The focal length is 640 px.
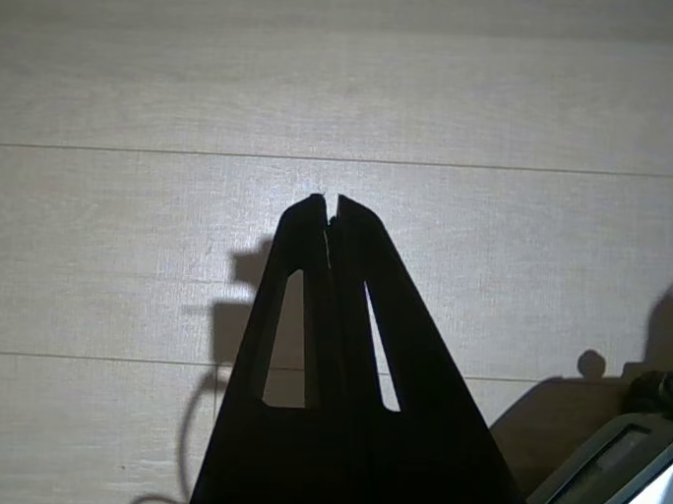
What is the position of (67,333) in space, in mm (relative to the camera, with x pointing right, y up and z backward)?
(-253, -76, -579)

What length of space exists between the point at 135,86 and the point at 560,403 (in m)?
0.494

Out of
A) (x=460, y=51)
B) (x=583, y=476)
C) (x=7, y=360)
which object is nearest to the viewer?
(x=583, y=476)

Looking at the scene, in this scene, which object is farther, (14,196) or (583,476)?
(14,196)

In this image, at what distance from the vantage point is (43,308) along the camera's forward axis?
22.77 inches

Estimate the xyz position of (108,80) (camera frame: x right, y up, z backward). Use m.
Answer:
(-0.219, 0.165, -0.594)

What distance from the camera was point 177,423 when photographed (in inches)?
22.94

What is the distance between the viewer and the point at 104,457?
0.576m

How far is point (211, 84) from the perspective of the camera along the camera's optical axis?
1.973 ft

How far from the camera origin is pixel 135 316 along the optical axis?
1.917 ft

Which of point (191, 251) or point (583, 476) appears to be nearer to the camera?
point (583, 476)

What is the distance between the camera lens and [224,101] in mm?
602

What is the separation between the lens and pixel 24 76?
1.928 ft

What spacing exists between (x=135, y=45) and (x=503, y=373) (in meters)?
0.464

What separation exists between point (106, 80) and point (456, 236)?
36.2cm

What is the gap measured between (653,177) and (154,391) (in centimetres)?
50.7

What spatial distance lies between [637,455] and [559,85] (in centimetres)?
36.7

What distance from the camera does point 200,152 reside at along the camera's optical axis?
59.7 centimetres

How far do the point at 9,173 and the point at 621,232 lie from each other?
579 mm

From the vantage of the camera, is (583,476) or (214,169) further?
(214,169)

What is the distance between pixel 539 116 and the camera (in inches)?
24.62

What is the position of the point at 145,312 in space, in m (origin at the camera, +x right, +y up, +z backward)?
(-0.180, -0.057, -0.585)

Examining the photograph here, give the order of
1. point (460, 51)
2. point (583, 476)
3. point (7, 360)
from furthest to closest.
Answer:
1. point (460, 51)
2. point (7, 360)
3. point (583, 476)
